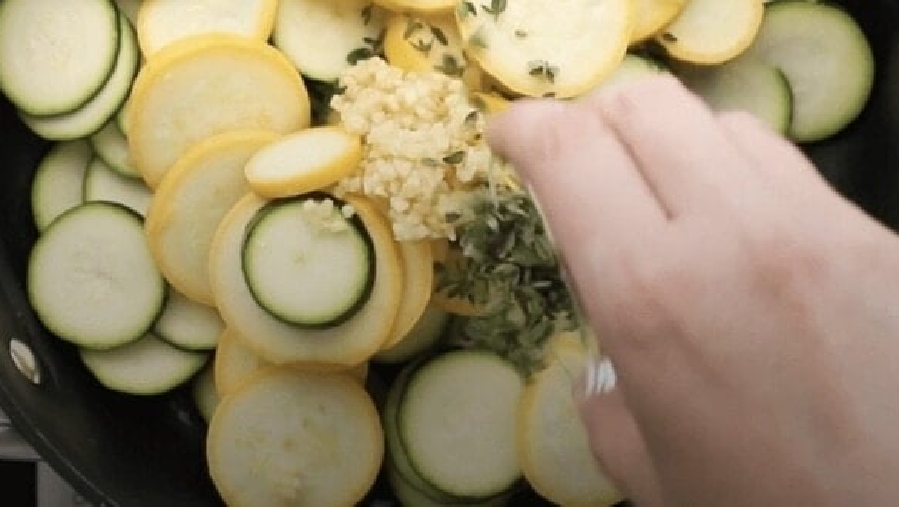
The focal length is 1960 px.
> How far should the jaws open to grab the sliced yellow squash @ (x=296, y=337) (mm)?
53
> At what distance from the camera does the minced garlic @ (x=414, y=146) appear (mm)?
515
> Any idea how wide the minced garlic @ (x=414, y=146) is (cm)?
4.3
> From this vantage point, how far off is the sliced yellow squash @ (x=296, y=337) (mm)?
545
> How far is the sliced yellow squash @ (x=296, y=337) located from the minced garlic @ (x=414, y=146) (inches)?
2.8
